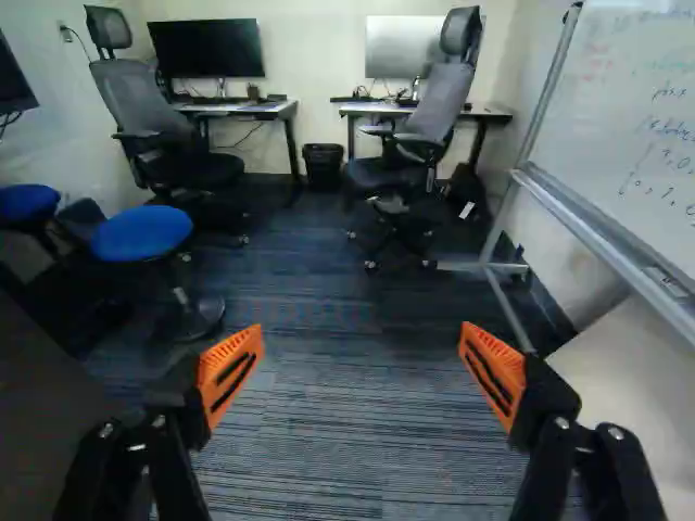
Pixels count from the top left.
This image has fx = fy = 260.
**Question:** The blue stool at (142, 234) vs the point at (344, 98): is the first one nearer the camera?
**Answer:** Yes

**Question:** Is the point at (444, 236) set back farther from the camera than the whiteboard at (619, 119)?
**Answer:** Yes

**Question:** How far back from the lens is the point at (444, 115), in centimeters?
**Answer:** 127.5 centimeters, roughly.

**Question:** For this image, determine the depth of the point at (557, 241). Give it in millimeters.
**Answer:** 1337 millimeters.

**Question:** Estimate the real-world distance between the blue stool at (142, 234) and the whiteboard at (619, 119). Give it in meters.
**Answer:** That's roughly 1.538 meters.

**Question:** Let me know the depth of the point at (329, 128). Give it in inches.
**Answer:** Roughly 94.3 inches from the viewpoint.

